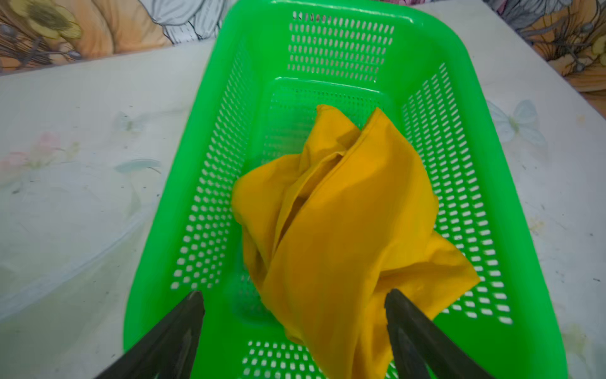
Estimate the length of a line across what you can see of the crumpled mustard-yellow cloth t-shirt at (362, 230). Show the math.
Physical span: about 17.1 cm
Edge pixels: (273, 314), (426, 172)
Span in the image = sqrt((426 - 273)^2 + (314 - 172)^2) = 209 px
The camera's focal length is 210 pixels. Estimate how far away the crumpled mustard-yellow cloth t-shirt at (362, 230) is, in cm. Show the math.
Distance = focal length * physical span / span in the image = 210 * 17.1 / 209 = 17.2 cm
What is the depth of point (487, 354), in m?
0.151
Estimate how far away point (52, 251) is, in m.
0.219
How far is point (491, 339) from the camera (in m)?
0.152
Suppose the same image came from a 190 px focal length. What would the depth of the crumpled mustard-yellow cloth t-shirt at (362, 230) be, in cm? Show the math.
Distance = focal length * physical span / span in the image = 190 * 17.1 / 209 = 15.5 cm
